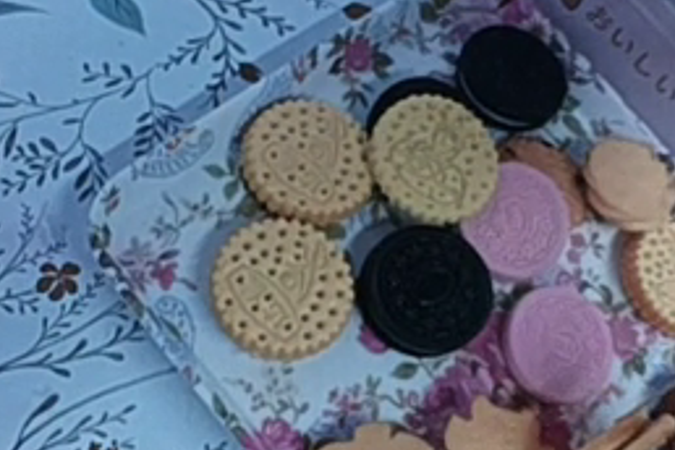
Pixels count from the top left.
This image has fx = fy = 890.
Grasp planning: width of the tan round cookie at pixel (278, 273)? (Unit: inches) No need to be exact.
2
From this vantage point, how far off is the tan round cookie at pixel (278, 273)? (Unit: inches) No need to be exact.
11
